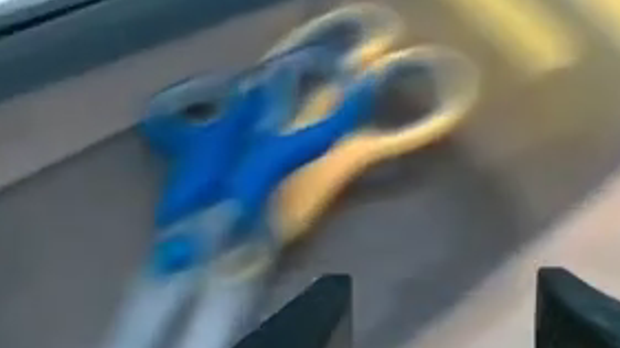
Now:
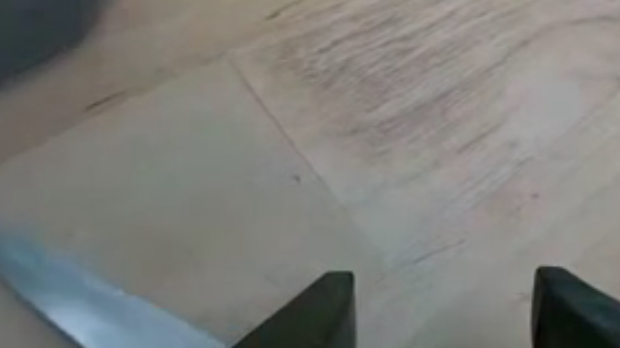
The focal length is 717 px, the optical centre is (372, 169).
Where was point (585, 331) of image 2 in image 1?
on the gripper
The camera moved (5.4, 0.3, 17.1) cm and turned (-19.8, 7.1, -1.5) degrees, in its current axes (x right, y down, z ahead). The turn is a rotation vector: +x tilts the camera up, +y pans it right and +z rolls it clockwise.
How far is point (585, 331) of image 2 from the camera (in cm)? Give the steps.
In image 1: it moves with the camera, so can't triangulate
Depth by eye ≈ 8.4 cm
